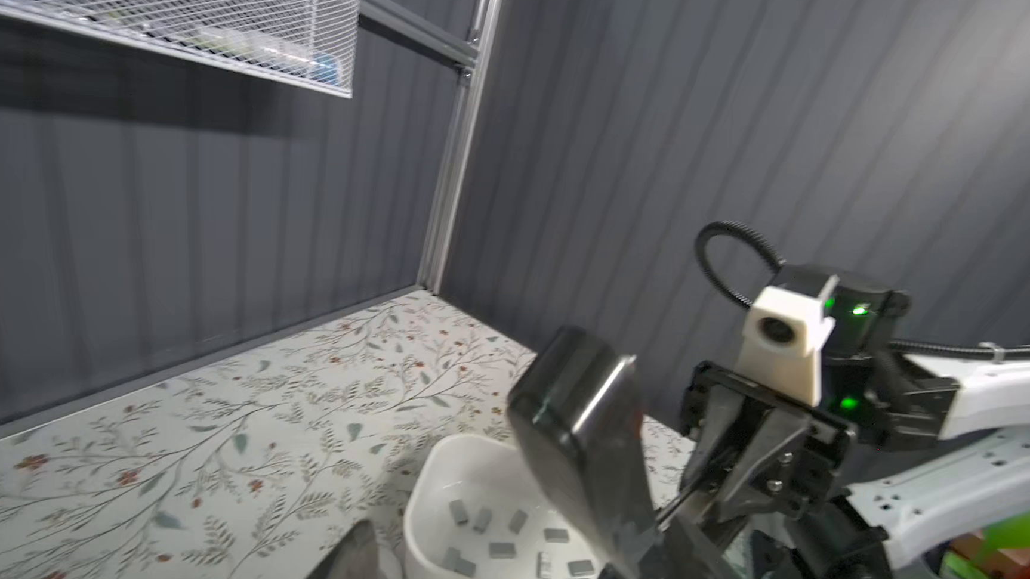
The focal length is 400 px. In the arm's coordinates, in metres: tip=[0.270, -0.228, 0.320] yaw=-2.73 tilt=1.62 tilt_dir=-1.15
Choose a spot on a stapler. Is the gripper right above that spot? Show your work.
Stapler: pixel (579, 424)
Going straight down, the gripper lands at: (516, 543)
Offset right in the picture ≈ 0.006 m
Offset up in the picture ≈ 0.005 m
Picture right, in the arm's axes = (cos(yaw), sin(yaw)) = (cos(-2.73), sin(-2.73)) = (-0.916, -0.400)
Picture up, in the arm's axes = (-sin(yaw), cos(yaw)) = (0.400, -0.916)
Move = offset right × picture right + offset up × picture up = 0.006 × (-0.916, -0.400) + 0.005 × (0.400, -0.916) = (-0.003, -0.007) m
Target = tip + move = (0.270, -0.228) + (-0.003, -0.007) = (0.267, -0.235) m
Length of the move = √((-0.003)² + (-0.007)²) = 0.008 m
Lined up (within 0.02 m)? 0.008 < 0.02, so yes
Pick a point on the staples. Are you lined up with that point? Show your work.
Staples: pixel (502, 550)
Going straight down, the gripper lands at: (516, 543)
Offset right in the picture ≈ 0.064 m (measured parallel to the ground, though from here the point appears left of the landing spot)
Offset up in the picture ≈ 0.234 m
Picture right, in the arm's axes = (cos(yaw), sin(yaw)) = (cos(-2.73), sin(-2.73)) = (-0.916, -0.400)
Picture up, in the arm's axes = (-sin(yaw), cos(yaw)) = (0.400, -0.916)
Move = offset right × picture right + offset up × picture up = 0.064 × (-0.916, -0.400) + 0.234 × (0.400, -0.916) = (0.035, -0.240) m
Target = tip + move = (0.270, -0.228) + (0.035, -0.240) = (0.305, -0.468) m
Length of the move = √(0.035² + (-0.240)²) = 0.243 m
Lined up (within 0.02 m)? 0.243 ≥ 0.02, so no
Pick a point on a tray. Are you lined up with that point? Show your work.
Tray: pixel (442, 578)
Going straight down, the gripper lands at: (516, 543)
Offset right in the picture ≈ 0.002 m
Offset up in the picture ≈ 0.155 m (measured parallel to the ground, though from here the point appears below the landing spot)
Picture right, in the arm's axes = (cos(yaw), sin(yaw)) = (cos(-2.73), sin(-2.73)) = (-0.916, -0.400)
Picture up, in the arm's axes = (-sin(yaw), cos(yaw)) = (0.400, -0.916)
Move = offset right × picture right + offset up × picture up = 0.002 × (-0.916, -0.400) + 0.155 × (0.400, -0.916) = (0.060, -0.143) m
Target = tip + move = (0.270, -0.228) + (0.060, -0.143) = (0.330, -0.371) m
Length of the move = √(0.060² + (-0.143)²) = 0.155 m
Lined up (within 0.02 m)? 0.155 ≥ 0.02, so no
